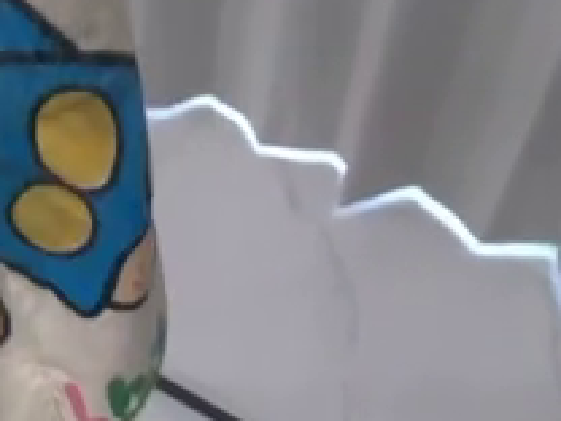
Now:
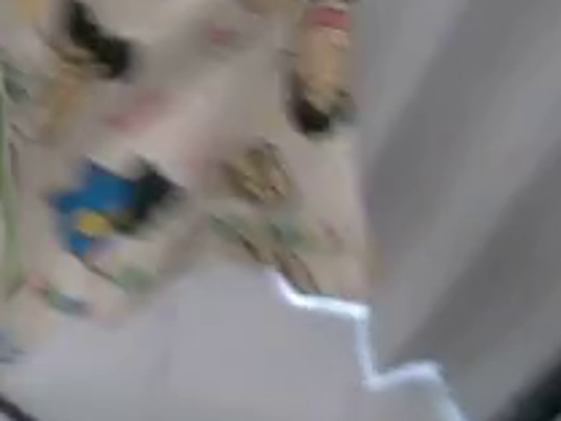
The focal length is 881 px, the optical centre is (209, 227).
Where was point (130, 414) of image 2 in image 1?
[327, 398]
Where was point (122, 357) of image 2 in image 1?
[308, 341]
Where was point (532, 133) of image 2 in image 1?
out of view
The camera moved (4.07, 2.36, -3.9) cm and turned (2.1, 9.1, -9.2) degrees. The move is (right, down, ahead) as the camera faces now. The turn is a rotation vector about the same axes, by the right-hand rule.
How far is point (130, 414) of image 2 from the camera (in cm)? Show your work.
Same point in image 1: (327, 398)
Lens distortion: small
Without the rotation = (327, 398) rotated by (-2.1, -9.1, 9.2) degrees = (156, 436)
Disparity in x = 156 - 130 = 26 px
Pixels from centre = 156 - 209 = -53 px
Depth = (focal length * move right - pixels from centre * move ahead) / disparity = (881 * 4.07 - (-53) * (-3.9)) / 26 = (3585.67 - 206.7) / 26 = 3378.97 / 26 = 130.0 cm
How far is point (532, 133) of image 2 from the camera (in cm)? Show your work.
Same point in image 1: out of view, so can't triangulate
Depth ≈ 116.0 cm
